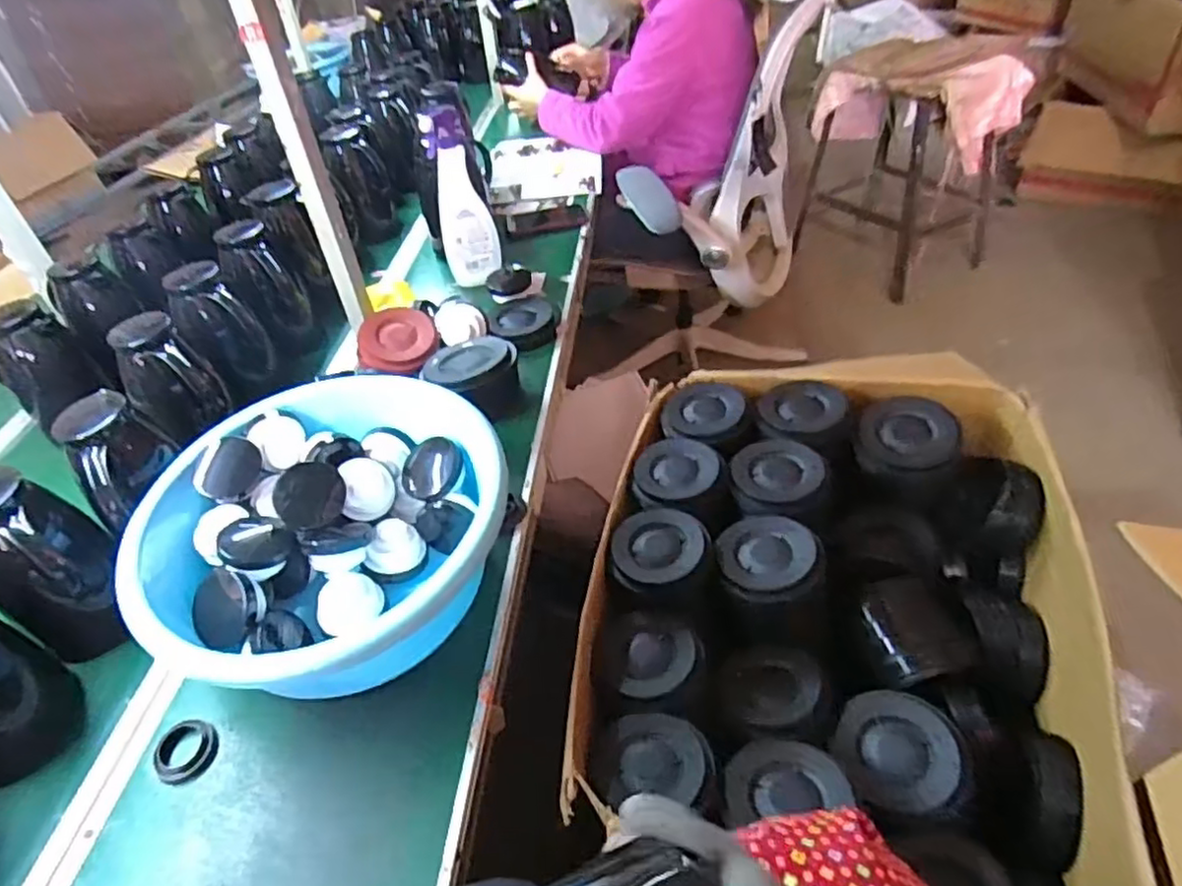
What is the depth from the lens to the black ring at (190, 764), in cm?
63.1
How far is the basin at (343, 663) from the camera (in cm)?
71.7
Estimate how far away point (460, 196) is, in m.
1.041
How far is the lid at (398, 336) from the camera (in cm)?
100.6
